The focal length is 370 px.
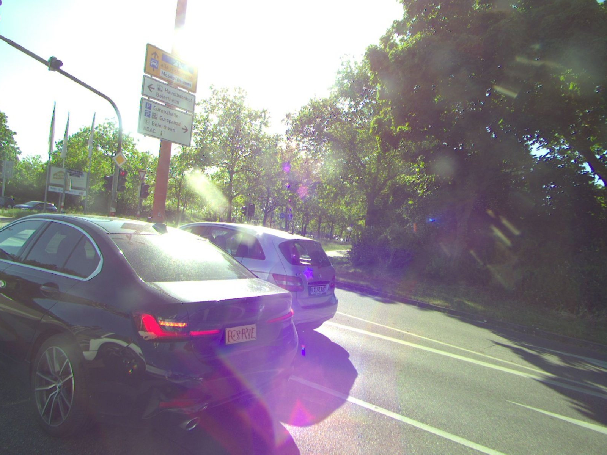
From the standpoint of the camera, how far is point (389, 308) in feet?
33.2

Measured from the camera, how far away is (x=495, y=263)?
13.3 meters

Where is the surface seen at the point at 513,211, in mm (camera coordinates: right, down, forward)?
(8896, -652, 16255)

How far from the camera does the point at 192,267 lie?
3009mm

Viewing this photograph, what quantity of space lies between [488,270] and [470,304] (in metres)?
2.21

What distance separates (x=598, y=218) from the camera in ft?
45.2

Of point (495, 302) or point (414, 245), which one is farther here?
point (414, 245)

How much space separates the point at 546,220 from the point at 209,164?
84.1 feet

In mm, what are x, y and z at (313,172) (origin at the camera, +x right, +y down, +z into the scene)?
(804, -4222, 30072)

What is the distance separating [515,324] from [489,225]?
8011 millimetres

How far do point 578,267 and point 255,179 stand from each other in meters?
25.2

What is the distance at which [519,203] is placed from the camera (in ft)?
52.2

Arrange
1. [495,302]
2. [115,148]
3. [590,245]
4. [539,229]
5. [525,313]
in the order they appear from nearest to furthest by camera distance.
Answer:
[525,313], [495,302], [590,245], [539,229], [115,148]

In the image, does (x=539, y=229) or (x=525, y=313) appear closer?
(x=525, y=313)

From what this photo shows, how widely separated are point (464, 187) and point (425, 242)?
9.15ft

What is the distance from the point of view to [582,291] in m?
11.2

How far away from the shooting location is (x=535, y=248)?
13.0 meters

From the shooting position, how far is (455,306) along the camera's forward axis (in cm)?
1103

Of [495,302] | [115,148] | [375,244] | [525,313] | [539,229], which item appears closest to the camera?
[525,313]

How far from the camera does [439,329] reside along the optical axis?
8203 millimetres

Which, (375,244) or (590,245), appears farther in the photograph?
(375,244)

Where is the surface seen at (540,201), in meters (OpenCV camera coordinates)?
(9.27, -0.98, 15.07)

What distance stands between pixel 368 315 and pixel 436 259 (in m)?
7.42
